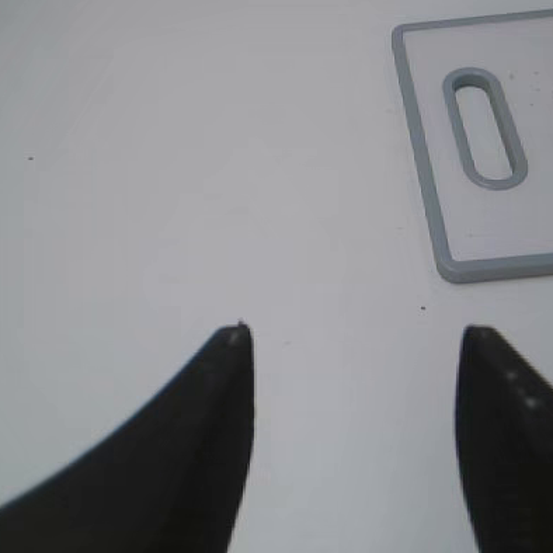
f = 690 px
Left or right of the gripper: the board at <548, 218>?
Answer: The board at <548, 218>? right.
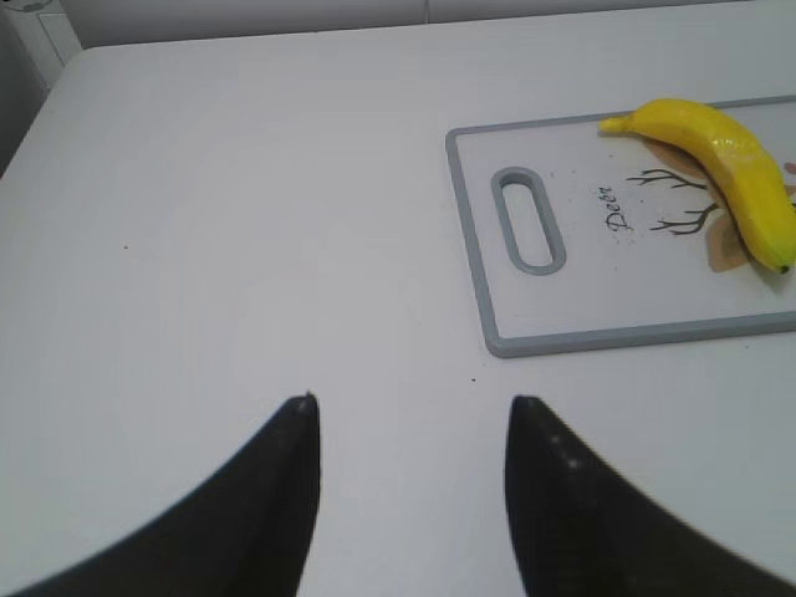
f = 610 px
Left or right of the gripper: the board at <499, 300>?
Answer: The board at <499, 300>? right.
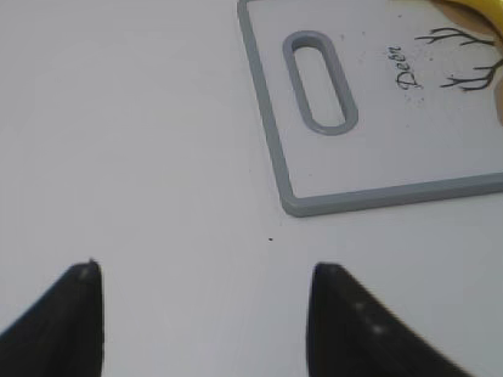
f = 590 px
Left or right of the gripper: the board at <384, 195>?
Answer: The board at <384, 195>? right.
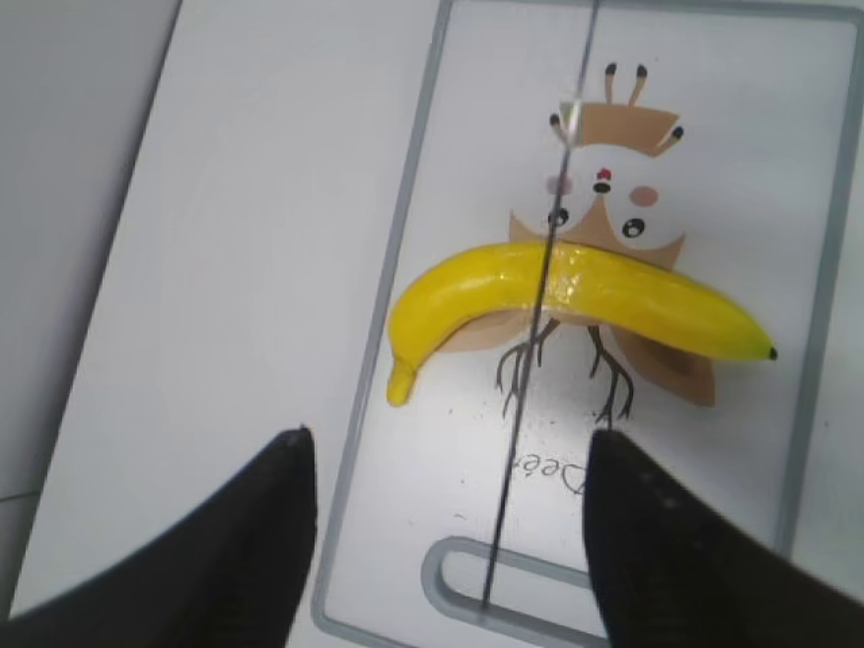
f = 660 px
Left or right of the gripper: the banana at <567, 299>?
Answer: The banana at <567, 299>? right.
